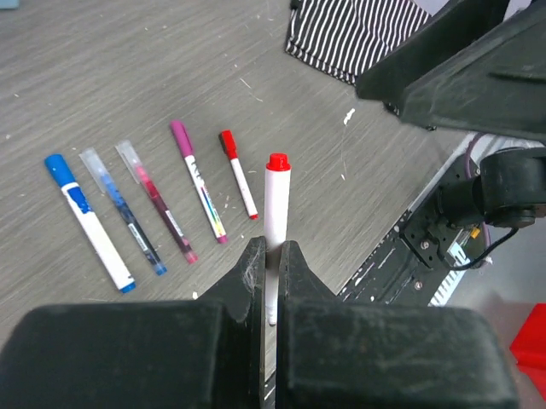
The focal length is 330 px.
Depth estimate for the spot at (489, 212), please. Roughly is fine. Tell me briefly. About 39 cm.
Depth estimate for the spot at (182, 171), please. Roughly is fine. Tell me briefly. About 36 cm.
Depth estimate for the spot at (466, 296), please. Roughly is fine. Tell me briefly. About 47 cm.
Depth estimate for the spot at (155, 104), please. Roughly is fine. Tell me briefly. About 36 cm.
